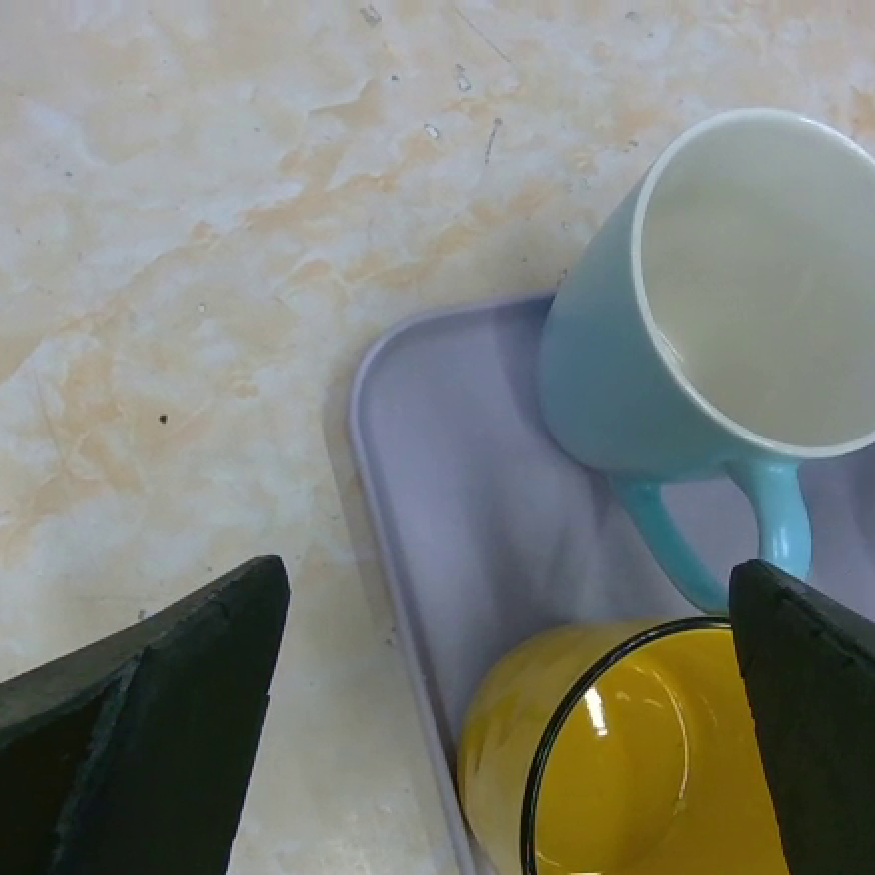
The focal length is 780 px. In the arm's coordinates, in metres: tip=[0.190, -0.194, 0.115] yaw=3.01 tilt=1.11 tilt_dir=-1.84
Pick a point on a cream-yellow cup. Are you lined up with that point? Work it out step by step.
Cream-yellow cup: at (616, 794)
Where the gripper would land if it went straight down: (425, 609)
Error right in the picture ≈ 0.060 m
Error up in the picture ≈ -0.057 m
Picture right, in the arm's axes = (cos(yaw), sin(yaw)) = (cos(3.01), sin(3.01)) = (-0.991, 0.131)
Picture up, in the arm's axes = (-sin(yaw), cos(yaw)) = (-0.131, -0.991)
Move = error right × picture right + error up × picture up = 0.060 × (-0.991, 0.131) + (-0.057) × (-0.131, -0.991) = (-0.052, 0.064) m
Goal = tip + move = (0.190, -0.194) + (-0.052, 0.064) = (0.138, -0.130) m
Length of the move = √((-0.052)² + 0.064²) = 0.082 m
Lined up (within 0.02 m)? 0.082 ≥ 0.02, so no
